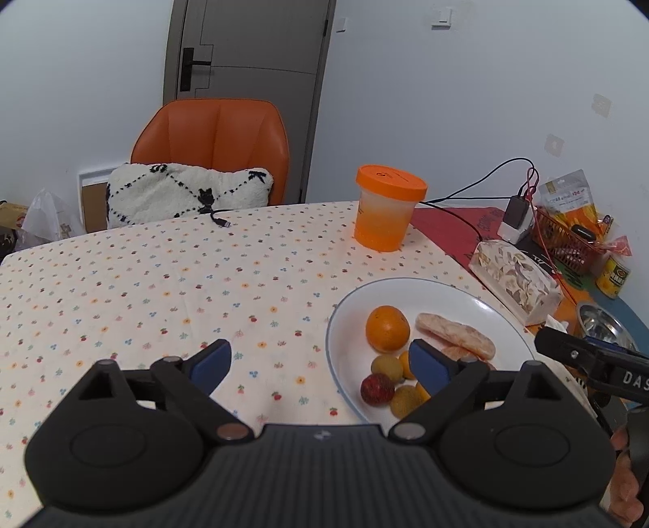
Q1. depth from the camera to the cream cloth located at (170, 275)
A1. 316 mm

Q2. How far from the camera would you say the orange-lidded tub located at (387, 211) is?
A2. 395 mm

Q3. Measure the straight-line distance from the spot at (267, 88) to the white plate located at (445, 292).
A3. 1536 mm

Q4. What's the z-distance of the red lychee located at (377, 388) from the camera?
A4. 204 mm

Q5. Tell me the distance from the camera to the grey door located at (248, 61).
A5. 1249 mm

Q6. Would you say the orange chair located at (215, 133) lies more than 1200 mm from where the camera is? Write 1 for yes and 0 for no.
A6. 0

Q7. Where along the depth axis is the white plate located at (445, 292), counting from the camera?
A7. 307 mm

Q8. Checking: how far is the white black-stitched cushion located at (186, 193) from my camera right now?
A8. 700 mm

